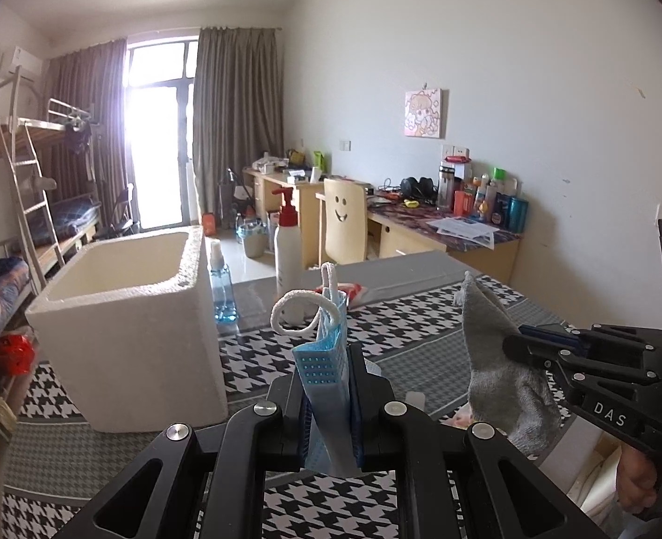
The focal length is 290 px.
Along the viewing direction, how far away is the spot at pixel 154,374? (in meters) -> 0.199
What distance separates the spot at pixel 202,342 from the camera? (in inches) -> 8.2
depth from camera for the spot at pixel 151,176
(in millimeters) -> 3021
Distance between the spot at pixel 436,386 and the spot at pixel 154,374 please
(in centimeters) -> 30.5
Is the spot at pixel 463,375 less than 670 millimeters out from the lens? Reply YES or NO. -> YES
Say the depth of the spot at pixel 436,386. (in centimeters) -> 31.3
